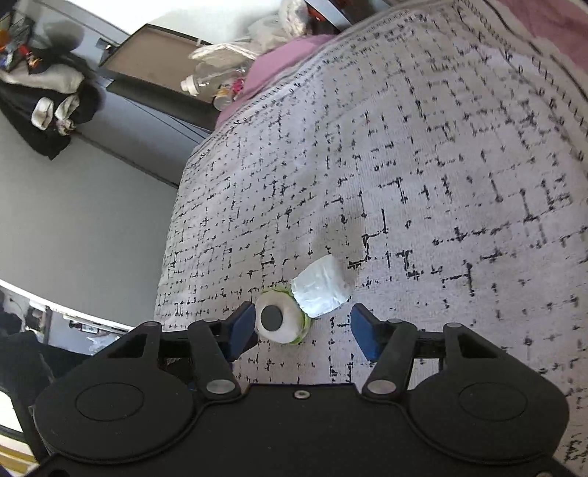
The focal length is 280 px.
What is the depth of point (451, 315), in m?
0.164
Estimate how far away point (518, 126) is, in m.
0.160
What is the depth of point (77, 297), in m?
0.982
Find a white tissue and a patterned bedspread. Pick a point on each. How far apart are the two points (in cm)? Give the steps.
White tissue: pixel (319, 288), depth ≈ 21.6 cm
Patterned bedspread: pixel (423, 151), depth ≈ 21.6 cm
Gap across the image ≈ 14.9 cm
Depth gap = 21.6 − 21.6 = 0.0 cm
Total distance = √(gap across the image² + depth gap²) = √(14.9² + 0.0²) = 14.9 cm
